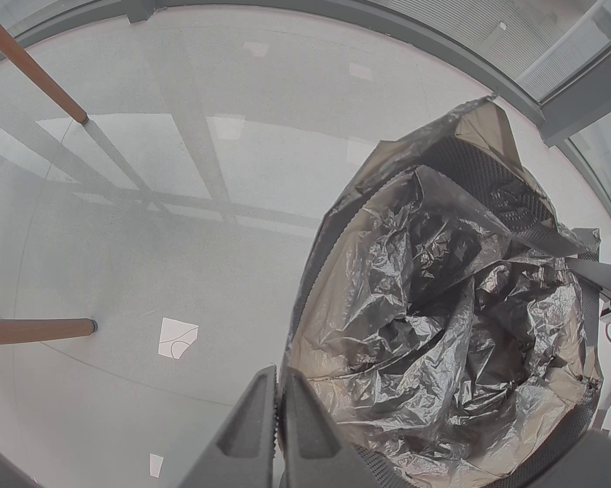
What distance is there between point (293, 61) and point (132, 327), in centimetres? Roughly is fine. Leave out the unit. 60
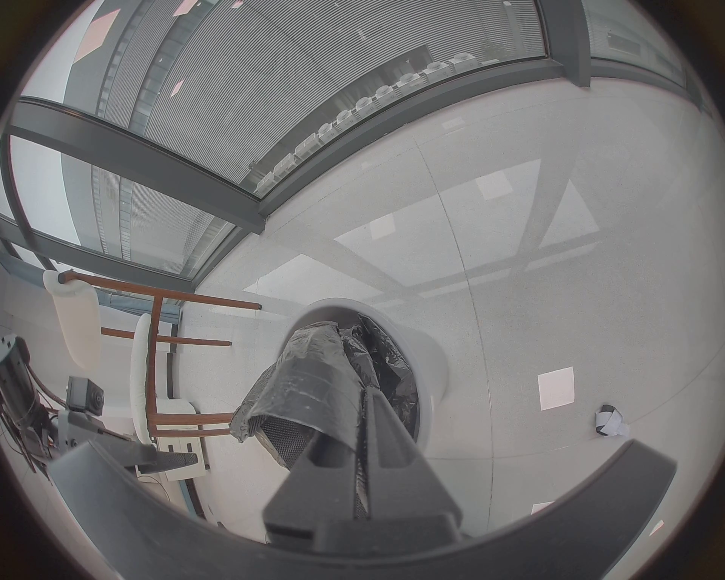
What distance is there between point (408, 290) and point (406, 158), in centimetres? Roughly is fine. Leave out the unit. 40
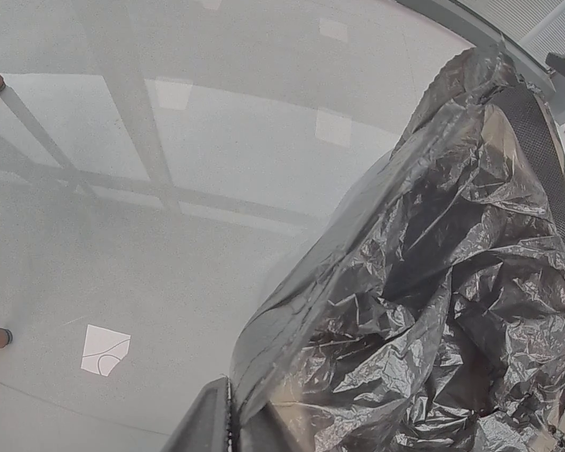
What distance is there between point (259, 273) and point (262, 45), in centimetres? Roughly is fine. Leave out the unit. 38
